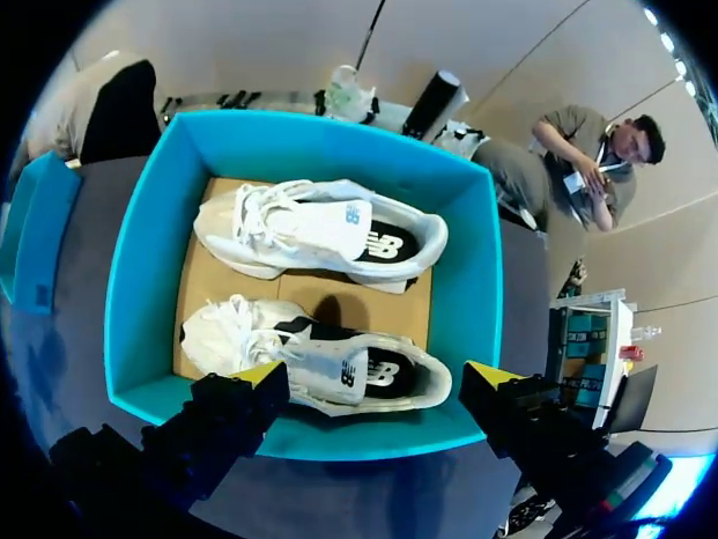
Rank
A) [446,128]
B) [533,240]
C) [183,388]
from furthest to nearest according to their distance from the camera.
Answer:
[446,128] > [533,240] > [183,388]

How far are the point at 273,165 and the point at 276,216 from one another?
0.330ft

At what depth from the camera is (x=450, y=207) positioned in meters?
0.318

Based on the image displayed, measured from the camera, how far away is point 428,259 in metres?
0.233

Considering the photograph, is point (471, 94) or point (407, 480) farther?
point (471, 94)

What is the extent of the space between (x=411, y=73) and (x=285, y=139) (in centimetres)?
132.1

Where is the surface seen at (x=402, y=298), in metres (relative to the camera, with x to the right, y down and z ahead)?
(0.060, 0.040, 0.327)

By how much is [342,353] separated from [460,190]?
0.801 feet

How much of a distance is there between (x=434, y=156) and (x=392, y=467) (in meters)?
0.427

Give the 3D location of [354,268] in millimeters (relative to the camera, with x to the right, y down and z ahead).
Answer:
(-4, -1, 226)

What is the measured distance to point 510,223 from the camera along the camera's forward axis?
42.8cm

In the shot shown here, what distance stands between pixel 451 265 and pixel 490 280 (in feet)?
0.262

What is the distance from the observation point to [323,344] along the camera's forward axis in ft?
0.675

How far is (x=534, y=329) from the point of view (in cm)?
38.7

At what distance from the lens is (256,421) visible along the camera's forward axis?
6.7cm

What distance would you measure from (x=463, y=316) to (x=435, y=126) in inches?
48.90

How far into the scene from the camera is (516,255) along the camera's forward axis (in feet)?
1.352

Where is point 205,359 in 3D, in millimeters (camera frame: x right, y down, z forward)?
(-159, 89, 201)

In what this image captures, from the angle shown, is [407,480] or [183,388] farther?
[407,480]

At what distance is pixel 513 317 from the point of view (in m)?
0.381

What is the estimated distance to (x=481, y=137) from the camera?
1.525 meters

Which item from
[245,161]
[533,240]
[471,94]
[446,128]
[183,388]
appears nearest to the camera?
[183,388]

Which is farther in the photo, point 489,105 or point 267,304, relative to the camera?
point 489,105
